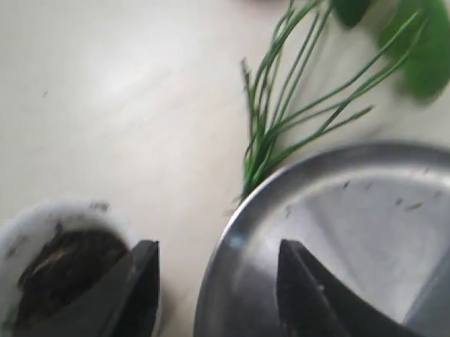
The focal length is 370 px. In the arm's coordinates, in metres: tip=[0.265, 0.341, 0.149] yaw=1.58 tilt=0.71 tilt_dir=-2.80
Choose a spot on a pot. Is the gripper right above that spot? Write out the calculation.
Pot: at (1, 251)
Where the gripper would land: (276, 277)
Offset right in the picture: about -0.157 m
Offset up in the picture: about 0.012 m
Picture right, in the arm's axes = (cos(yaw), sin(yaw)) = (cos(1.58), sin(1.58)) = (-0.009, 1.000)
Picture up, in the arm's axes = (-sin(yaw), cos(yaw)) = (-1.000, -0.009)
Move = offset right * picture right + offset up * picture up = -0.157 * (-0.009, 1.000) + 0.012 * (-1.000, -0.009) = (-0.011, -0.157) m
New position = tip + move = (0.265, 0.341) + (-0.011, -0.157) = (0.254, 0.184) m
Length of the move = sqrt((-0.011)^2 + (-0.157)^2) = 0.157 m
Lined up (within 0.02 m)? 0.157 >= 0.02, so no
